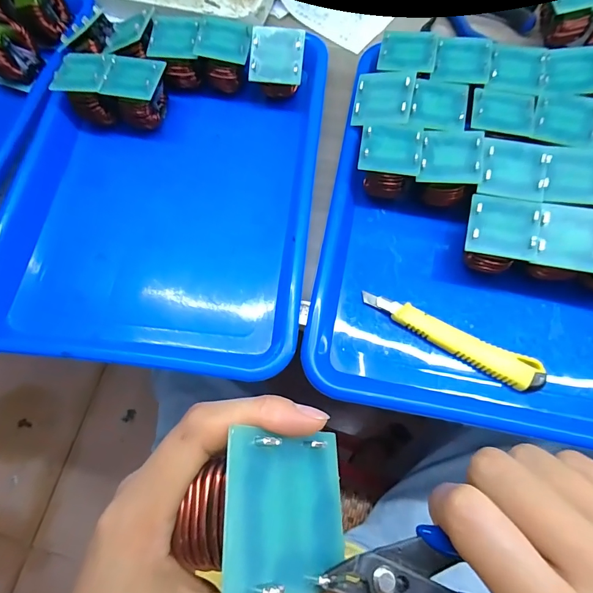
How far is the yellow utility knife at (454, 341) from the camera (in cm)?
27.6
